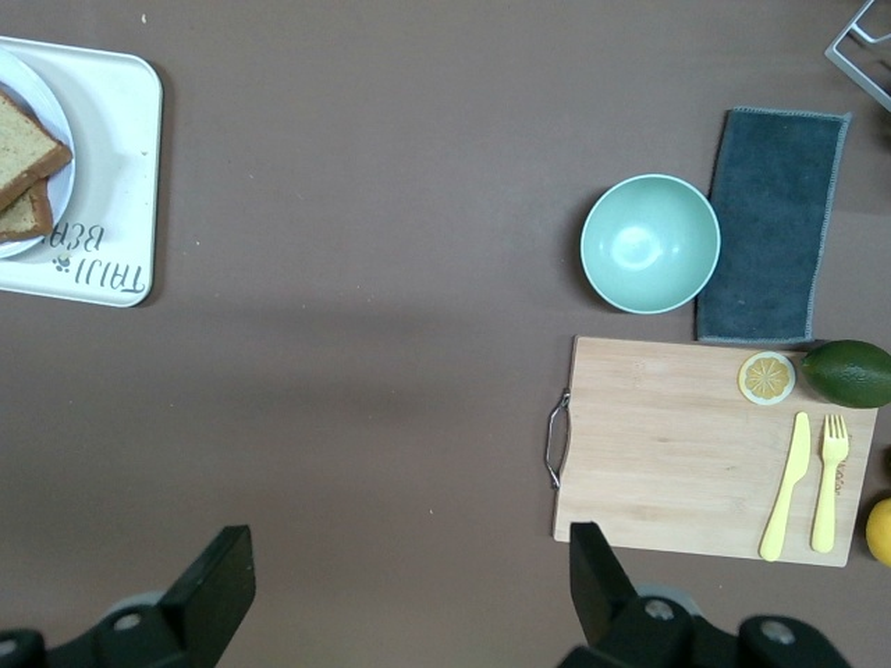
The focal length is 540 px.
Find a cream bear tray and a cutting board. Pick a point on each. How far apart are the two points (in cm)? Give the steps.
Cream bear tray: pixel (98, 256), depth ≈ 59.8 cm
Cutting board: pixel (673, 459), depth ≈ 59.0 cm
Difference across the image ≈ 67.8 cm
Depth difference = 59.8 - 59.0 = 0.8 cm
Distance = sqrt(difference across the image^2 + depth difference^2) = sqrt(67.8^2 + 0.8^2) = 67.8 cm
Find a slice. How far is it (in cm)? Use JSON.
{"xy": [32, 153], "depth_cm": 53.8}
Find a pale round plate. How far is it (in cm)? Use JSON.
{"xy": [29, 100], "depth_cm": 57.6}
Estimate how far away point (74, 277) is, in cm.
60.2
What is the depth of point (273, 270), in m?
0.592
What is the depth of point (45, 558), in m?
0.661
